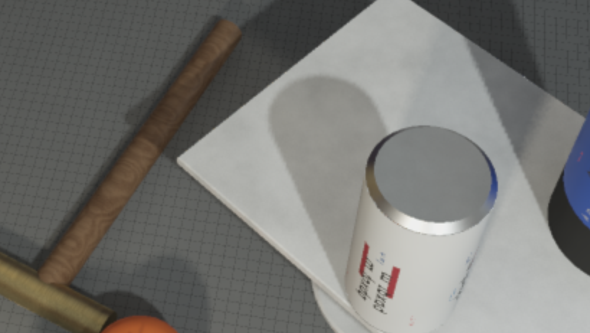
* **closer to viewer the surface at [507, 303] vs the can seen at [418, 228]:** the can seen at [418, 228]
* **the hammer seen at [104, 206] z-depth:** 31.4 inches
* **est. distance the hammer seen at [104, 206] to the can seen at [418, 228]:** 12.7 inches
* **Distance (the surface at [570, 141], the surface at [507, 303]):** 5.1 inches
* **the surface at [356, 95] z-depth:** 29.2 inches
